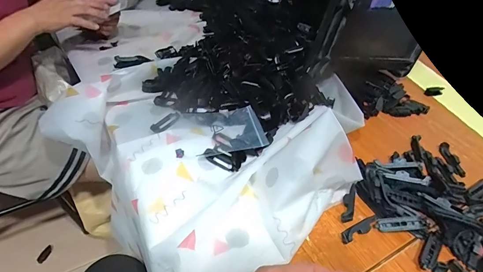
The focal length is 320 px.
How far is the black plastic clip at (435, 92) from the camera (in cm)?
78.0
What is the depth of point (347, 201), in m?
0.497
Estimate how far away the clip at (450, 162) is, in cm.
60.1
